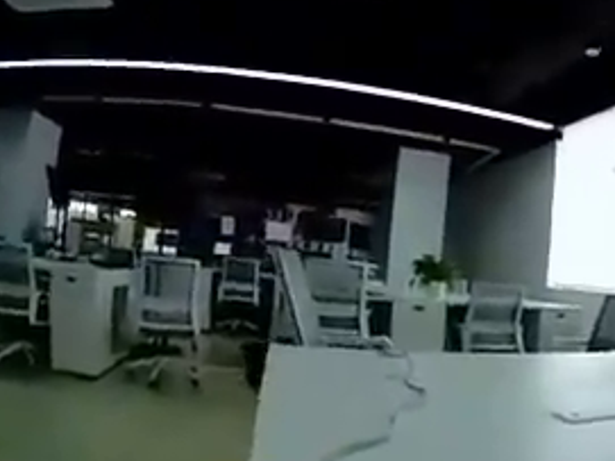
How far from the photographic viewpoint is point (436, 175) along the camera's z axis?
5.918m

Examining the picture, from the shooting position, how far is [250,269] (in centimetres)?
556.7

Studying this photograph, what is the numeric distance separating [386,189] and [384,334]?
2790 mm

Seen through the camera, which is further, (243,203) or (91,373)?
(243,203)

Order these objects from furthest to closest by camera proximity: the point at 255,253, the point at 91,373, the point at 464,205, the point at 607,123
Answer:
the point at 464,205, the point at 255,253, the point at 607,123, the point at 91,373

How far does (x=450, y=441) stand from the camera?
20.88 inches

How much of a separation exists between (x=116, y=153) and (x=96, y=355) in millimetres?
2931

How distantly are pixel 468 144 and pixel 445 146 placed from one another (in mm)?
403

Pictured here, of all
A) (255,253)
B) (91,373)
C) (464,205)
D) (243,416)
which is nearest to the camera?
(243,416)

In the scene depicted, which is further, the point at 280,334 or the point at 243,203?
the point at 243,203

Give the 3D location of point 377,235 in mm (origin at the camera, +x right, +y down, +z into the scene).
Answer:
(849, 55, 5704)

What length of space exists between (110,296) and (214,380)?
3.399 feet

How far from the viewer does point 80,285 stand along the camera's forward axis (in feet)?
10.368

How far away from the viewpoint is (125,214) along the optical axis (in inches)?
208.32

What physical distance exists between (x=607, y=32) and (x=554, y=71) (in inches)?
30.80

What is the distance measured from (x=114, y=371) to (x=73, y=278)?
783mm

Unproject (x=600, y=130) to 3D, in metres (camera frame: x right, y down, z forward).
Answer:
(2.707, -1.014, 3.836)

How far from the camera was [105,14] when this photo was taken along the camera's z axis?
11.548 feet

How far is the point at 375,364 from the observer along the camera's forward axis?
3.244 feet

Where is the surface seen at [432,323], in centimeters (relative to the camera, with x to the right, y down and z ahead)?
(86.6, 65.7, 322.4)

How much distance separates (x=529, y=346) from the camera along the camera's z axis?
10.833 ft

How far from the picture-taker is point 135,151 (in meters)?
5.435
